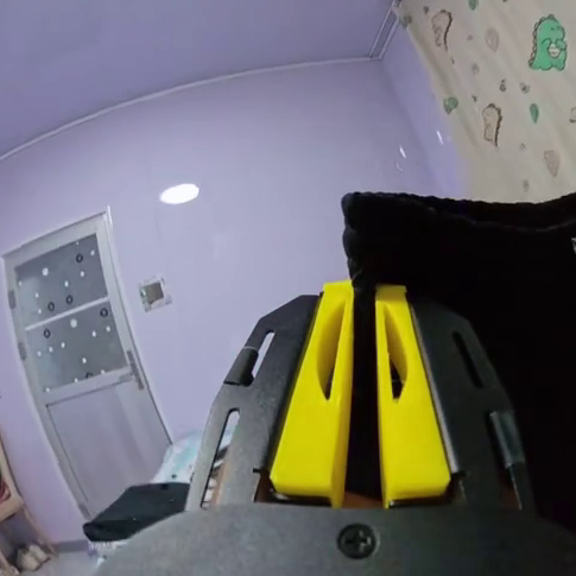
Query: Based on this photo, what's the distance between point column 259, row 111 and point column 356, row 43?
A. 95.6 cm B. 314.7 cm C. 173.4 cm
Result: A
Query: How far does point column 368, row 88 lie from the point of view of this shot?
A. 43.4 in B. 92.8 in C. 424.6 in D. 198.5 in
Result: B
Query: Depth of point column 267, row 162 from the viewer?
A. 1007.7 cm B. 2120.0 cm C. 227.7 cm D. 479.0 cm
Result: C
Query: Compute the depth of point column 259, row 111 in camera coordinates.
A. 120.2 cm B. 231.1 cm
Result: B
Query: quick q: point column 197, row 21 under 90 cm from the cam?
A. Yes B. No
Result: B
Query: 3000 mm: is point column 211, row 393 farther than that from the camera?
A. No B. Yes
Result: A
